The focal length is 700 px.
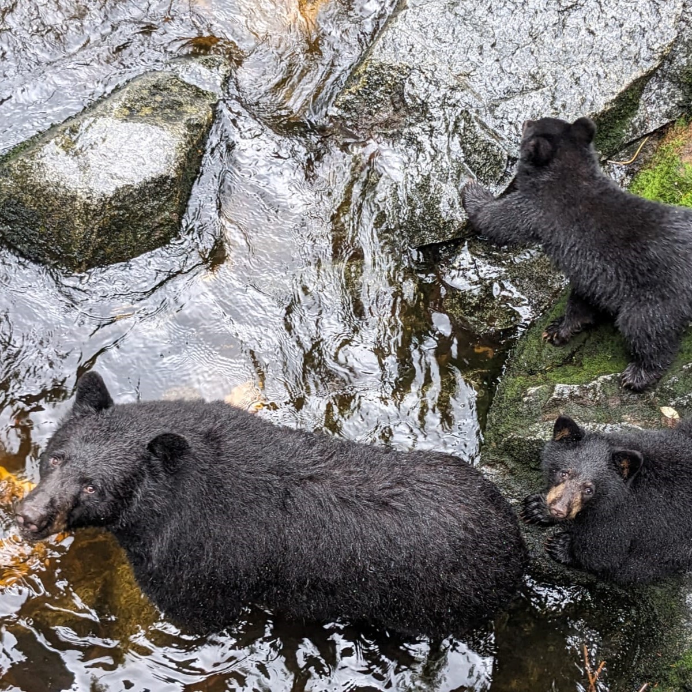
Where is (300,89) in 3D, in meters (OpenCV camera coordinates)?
(-0.50, -2.79, 7.57)

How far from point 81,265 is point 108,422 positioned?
7.85ft

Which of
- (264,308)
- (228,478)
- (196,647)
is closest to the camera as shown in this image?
(228,478)

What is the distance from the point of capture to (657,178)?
736 centimetres

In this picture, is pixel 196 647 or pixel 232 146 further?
pixel 232 146

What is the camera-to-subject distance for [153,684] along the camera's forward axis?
18.1 feet

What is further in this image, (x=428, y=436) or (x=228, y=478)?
(x=428, y=436)

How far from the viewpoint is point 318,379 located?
6633 millimetres

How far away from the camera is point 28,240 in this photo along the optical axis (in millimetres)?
6566

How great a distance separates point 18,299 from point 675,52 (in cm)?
707

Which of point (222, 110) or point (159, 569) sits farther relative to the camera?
point (222, 110)

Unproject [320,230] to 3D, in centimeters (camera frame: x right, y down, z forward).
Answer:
(-25, -117, 708)

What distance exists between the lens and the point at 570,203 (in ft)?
20.4

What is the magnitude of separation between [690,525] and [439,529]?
198 cm

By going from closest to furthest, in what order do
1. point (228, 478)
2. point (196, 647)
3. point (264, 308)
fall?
point (228, 478), point (196, 647), point (264, 308)

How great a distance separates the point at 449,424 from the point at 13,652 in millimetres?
4085

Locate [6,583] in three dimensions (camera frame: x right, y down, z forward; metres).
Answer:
(-2.77, 1.93, 5.68)

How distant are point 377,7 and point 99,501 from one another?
6.26 m

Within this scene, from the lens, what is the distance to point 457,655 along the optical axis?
5691mm

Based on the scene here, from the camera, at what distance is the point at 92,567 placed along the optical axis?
19.3 feet

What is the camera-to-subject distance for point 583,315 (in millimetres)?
6418

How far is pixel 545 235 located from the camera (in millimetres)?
6336

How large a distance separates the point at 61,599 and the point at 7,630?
0.44m
